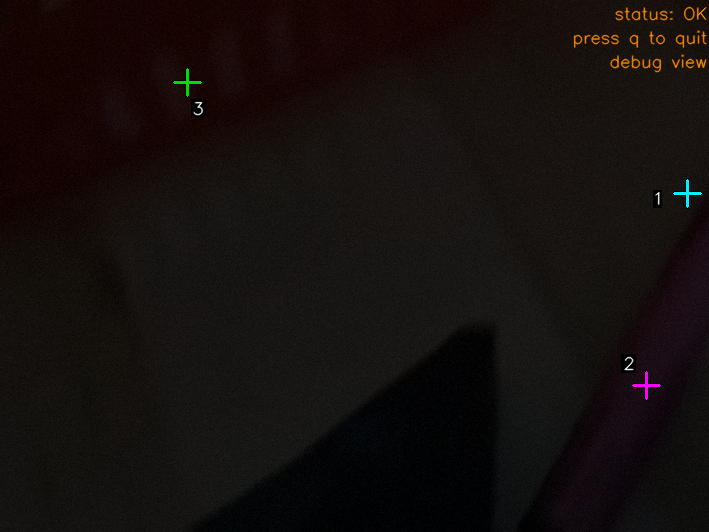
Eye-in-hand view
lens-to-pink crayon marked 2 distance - 0.099 meters
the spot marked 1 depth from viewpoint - 0.115 meters
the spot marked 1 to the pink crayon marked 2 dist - 0.029 meters
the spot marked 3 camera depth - 0.121 meters
